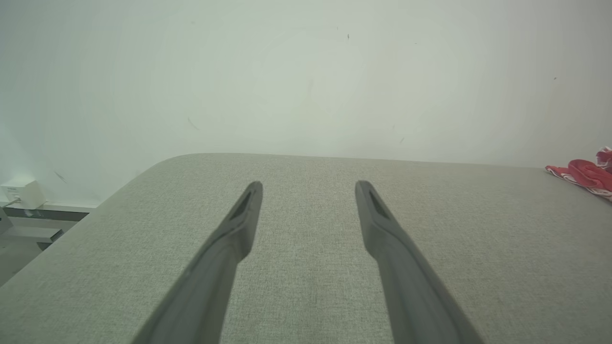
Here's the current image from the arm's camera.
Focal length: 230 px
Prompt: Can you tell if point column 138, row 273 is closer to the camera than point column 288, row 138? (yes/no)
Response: Yes.

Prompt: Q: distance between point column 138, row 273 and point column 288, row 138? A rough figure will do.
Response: Approximately 19 inches.

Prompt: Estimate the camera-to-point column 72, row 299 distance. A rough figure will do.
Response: Approximately 8 inches.

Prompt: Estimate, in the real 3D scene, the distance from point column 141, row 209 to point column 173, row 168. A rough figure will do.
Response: Approximately 5 inches.

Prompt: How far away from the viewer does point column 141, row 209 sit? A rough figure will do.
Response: Approximately 13 inches.

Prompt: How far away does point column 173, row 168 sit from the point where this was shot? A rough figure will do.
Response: Approximately 17 inches.

